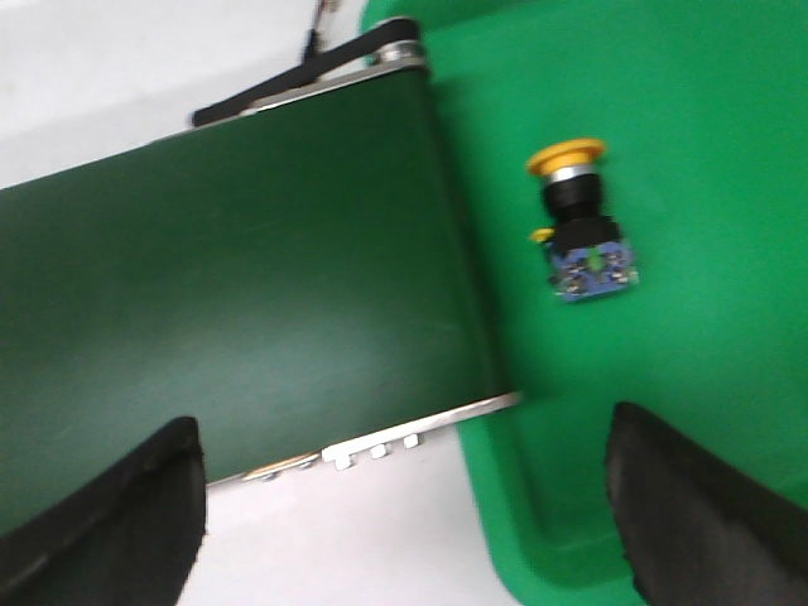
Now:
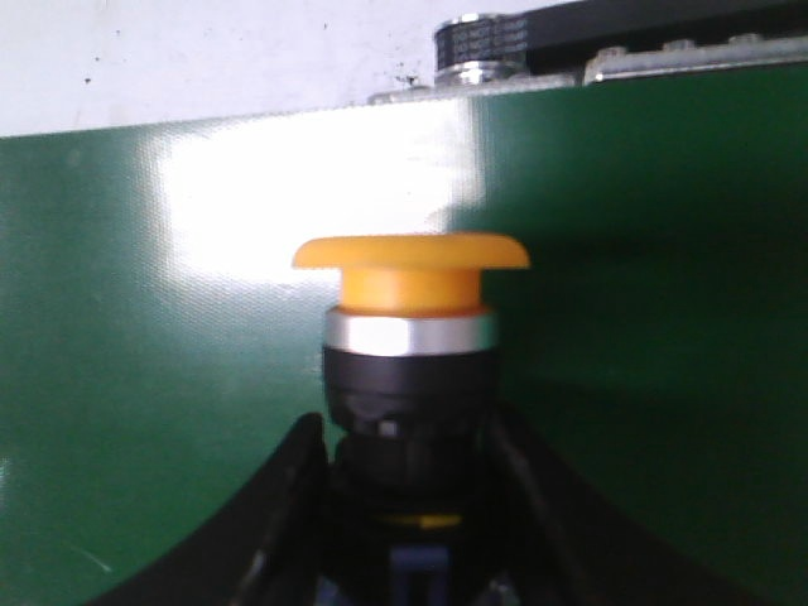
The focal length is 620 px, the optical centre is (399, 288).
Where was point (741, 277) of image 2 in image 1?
[343, 186]
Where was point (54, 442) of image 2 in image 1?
out of view
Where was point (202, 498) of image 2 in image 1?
[75, 390]
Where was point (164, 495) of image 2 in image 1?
[49, 397]
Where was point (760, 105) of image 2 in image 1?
[331, 109]
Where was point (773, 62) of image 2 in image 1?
[332, 91]
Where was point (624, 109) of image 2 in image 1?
[271, 124]
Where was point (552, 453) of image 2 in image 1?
on the gripper
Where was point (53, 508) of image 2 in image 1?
out of view
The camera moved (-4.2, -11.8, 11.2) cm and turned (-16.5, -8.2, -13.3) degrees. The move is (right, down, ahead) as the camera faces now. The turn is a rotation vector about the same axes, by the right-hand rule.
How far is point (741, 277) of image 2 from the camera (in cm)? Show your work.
Same point in image 1: (343, 186)
Lens distortion: small
Without the rotation = (343, 186) rotated by (16.5, 8.2, 13.3) degrees = (480, -12)
Shift in y = -12 − 277 = -289 px
Pixels from centre = -12 − 288 = -300 px
Depth = (focal length × move down − pixels from centre × move ahead) ÷ shift = (620 × (-11.8) − (-300) × 11.2) ÷ (-289) = (-7316 − (-3360)) ÷ (-289) = -3956 ÷ (-289) = 13.7 cm
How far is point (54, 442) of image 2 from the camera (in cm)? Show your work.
Same point in image 1: out of view, so can't triangulate
Estimated depth ≈ 17.2 cm
